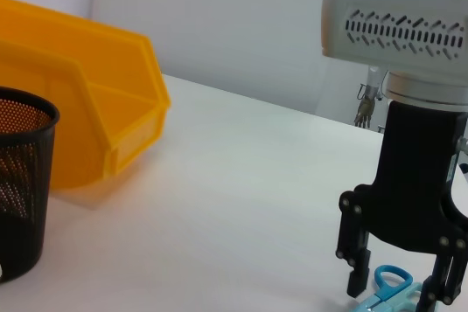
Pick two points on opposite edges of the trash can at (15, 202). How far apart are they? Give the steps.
True size ≈ 12.3 cm
Edge pixels: (15, 90), (15, 277)
Size in the image = 277 - 90 = 187 px
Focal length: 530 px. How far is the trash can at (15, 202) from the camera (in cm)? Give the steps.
Distance from the camera = focal length · true size / size in the image = 530 · 12.3 / 187 = 34.9 cm
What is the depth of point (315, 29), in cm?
82.9
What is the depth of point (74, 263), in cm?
37.6
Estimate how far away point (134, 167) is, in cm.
53.0
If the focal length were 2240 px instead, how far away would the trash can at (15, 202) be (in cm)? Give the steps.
Distance from the camera = focal length · true size / size in the image = 2240 · 12.3 / 187 = 147.3 cm
